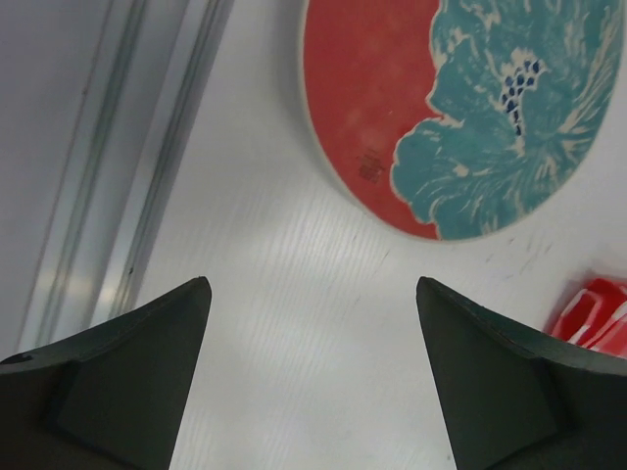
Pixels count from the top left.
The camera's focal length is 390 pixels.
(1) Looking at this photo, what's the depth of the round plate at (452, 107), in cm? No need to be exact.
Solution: ~24cm
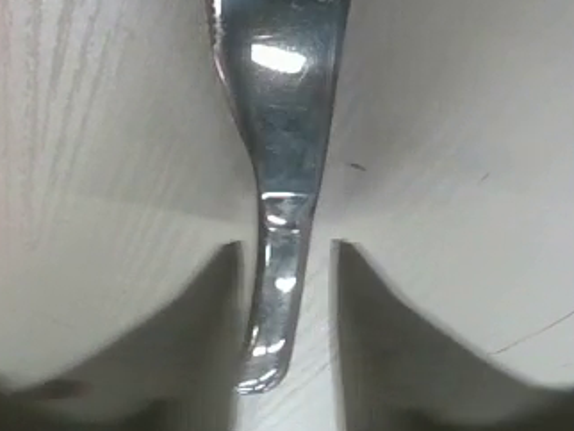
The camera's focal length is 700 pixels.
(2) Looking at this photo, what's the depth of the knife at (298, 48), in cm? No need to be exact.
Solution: ~10cm
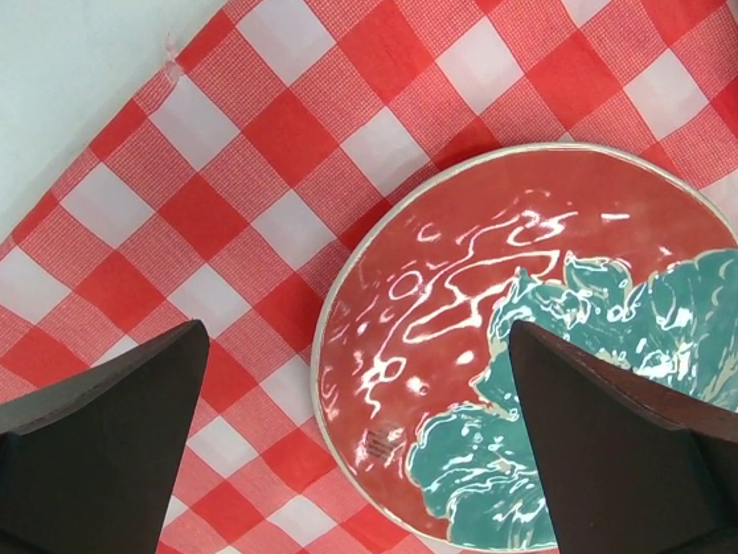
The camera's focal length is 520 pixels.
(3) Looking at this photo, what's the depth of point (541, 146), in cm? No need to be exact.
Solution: ~22cm
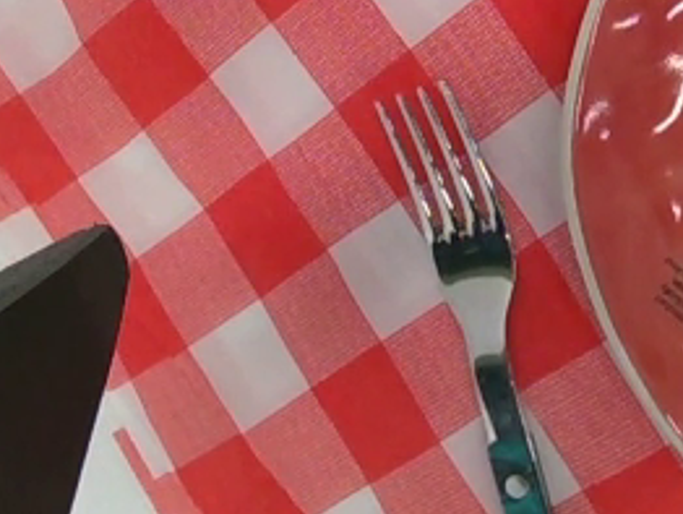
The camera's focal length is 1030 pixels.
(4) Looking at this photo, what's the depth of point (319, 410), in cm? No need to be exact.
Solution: ~32cm
